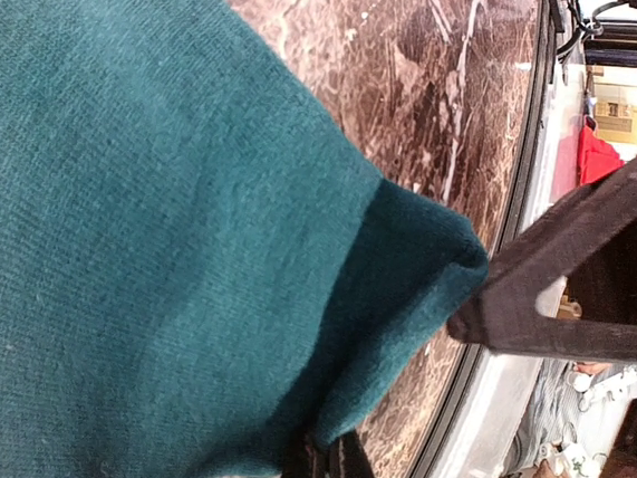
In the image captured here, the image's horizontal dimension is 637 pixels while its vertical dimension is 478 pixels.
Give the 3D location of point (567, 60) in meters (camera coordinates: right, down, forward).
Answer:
(0.297, -0.211, 0.356)

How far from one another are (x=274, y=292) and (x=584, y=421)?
3.432ft

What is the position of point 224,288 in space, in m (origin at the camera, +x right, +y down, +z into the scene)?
(-0.016, 0.009, 0.064)

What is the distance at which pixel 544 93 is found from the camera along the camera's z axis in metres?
0.27

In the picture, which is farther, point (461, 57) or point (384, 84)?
point (461, 57)

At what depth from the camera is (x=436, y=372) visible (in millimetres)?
166

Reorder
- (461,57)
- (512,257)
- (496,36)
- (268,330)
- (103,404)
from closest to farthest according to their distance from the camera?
(103,404) < (268,330) < (512,257) < (461,57) < (496,36)

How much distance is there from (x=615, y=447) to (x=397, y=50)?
0.16 m

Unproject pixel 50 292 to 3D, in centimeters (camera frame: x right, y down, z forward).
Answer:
(-3.5, 0.7, 4.2)

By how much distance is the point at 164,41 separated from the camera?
48mm

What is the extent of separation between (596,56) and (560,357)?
0.78m

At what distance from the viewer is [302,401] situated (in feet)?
0.28

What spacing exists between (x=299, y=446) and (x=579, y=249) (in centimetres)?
8.2

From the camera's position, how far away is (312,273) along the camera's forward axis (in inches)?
3.21

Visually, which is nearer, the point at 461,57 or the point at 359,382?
the point at 359,382

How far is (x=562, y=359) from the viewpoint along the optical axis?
0.08m

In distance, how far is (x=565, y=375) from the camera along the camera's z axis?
2.609 feet

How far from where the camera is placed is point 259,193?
0.07m

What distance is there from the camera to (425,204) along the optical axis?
0.10 metres

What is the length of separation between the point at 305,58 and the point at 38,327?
70 mm

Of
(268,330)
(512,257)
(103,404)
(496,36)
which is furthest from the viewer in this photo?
(496,36)

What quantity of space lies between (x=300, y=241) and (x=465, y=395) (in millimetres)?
196

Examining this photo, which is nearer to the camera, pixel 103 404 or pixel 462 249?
pixel 103 404
